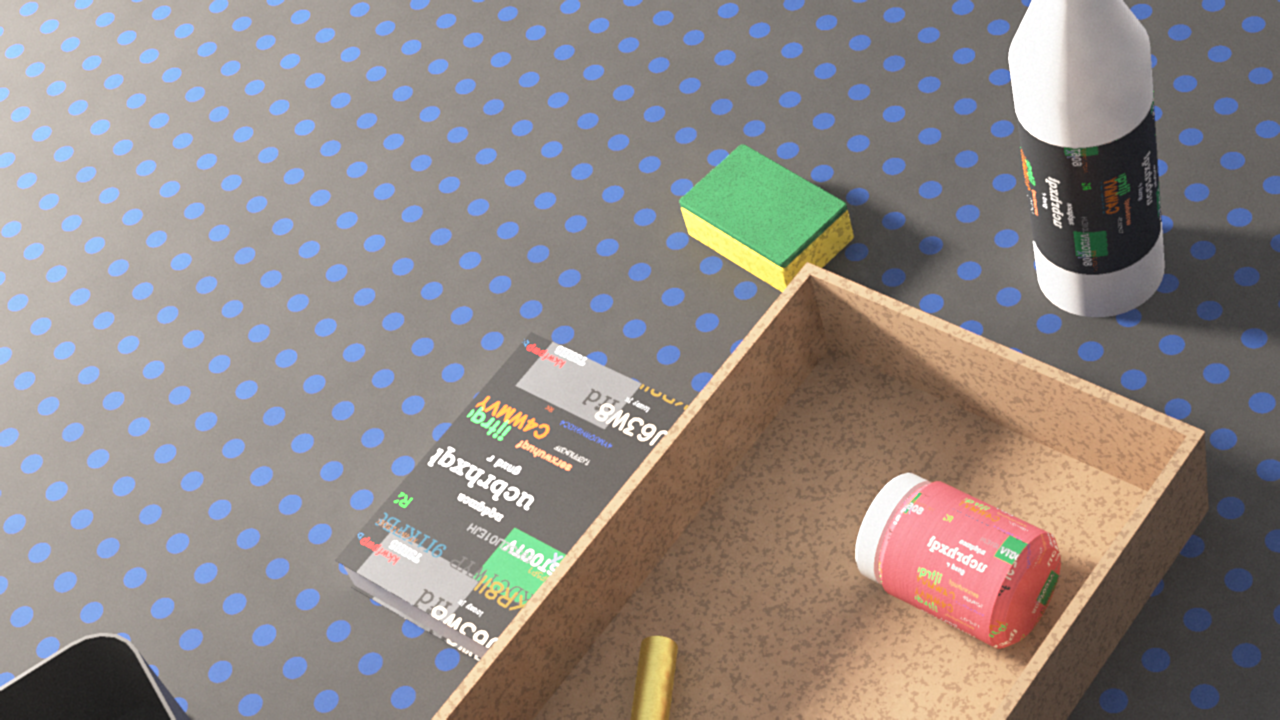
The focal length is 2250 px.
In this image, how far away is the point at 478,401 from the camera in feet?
4.514

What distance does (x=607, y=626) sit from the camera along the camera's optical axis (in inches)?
50.72

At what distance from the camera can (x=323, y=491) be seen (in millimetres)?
1400

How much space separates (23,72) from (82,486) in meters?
0.422

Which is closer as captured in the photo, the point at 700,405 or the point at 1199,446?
the point at 1199,446

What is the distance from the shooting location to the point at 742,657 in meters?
1.256

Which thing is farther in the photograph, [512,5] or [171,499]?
[512,5]

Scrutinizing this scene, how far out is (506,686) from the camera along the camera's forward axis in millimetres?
1225

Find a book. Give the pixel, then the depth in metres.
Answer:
(506, 493), 1.328 metres

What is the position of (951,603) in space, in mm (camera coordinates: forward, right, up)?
(1193, 165, -129)

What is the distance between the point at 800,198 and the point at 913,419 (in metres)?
0.173

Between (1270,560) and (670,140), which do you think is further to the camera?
(670,140)

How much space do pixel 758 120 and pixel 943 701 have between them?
0.467 metres

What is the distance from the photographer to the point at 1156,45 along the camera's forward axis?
147.5 cm

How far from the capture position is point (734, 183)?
4.712ft

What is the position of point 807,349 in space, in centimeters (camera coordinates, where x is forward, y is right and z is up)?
(135.4, 10.1, 0.6)

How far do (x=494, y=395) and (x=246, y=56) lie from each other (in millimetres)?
437

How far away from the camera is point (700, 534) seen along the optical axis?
1.313 meters
